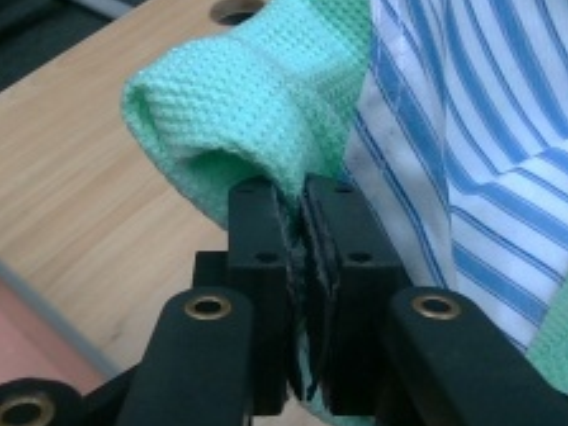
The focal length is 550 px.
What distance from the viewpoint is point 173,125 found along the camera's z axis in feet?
0.336

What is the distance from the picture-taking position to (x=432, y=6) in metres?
0.112

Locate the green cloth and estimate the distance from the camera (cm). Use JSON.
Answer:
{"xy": [247, 117], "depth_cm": 9.9}

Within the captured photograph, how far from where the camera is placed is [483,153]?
121 millimetres

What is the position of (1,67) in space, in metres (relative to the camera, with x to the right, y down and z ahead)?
(-0.861, -0.444, 1.634)

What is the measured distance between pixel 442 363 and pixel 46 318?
16.8 cm

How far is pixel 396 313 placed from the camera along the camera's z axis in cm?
7.1

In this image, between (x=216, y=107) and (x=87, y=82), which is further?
(x=87, y=82)

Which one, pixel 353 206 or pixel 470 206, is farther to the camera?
pixel 470 206

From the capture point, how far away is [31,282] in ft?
1.019

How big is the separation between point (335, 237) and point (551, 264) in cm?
5.0

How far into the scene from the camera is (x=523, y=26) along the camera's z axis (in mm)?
125

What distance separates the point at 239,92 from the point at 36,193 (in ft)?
0.985

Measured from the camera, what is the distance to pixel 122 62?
0.445 m

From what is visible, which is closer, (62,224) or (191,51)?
(191,51)

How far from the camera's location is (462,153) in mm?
119

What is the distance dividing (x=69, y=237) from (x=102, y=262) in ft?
0.108

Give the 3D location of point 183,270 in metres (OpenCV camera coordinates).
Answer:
(-0.057, 0.032, 0.309)
